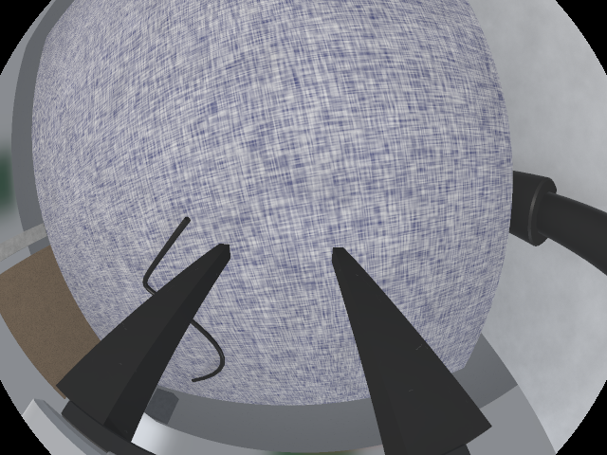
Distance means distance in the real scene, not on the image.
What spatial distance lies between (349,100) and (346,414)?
2.554 metres

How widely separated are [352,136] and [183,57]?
0.174 m

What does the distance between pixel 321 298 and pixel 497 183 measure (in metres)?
0.222

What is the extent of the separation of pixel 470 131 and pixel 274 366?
350mm

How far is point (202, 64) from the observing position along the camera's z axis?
132 mm

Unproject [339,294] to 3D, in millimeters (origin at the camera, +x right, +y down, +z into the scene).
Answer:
(34, 64, 194)

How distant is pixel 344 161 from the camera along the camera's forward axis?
6.16 inches

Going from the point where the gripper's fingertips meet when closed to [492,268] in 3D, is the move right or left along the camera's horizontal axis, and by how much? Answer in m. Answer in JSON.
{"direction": "right", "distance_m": 0.245}

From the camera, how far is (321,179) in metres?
0.162

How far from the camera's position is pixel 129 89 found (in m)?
0.135

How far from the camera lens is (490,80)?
0.382 ft

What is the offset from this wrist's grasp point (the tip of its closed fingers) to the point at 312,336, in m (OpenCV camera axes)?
(0.024, 0.106, 0.087)

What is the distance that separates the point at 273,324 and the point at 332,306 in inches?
2.66

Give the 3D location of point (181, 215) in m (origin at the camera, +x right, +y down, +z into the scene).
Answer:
(-0.115, -0.011, 0.176)

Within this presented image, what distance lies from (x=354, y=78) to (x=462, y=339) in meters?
0.355

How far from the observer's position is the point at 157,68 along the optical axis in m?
0.130

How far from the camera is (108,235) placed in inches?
7.44

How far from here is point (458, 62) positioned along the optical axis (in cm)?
11.7

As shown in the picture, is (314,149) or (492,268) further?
(492,268)

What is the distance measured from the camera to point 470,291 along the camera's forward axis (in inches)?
7.54

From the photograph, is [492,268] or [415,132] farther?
[492,268]

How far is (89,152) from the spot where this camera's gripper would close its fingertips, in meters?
0.279

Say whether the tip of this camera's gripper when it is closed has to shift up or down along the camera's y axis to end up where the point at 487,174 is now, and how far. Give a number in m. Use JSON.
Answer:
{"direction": "up", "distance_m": 0.068}

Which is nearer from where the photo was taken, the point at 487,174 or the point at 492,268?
the point at 487,174

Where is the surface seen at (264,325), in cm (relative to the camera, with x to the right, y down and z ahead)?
(-4.3, 10.8, 21.2)
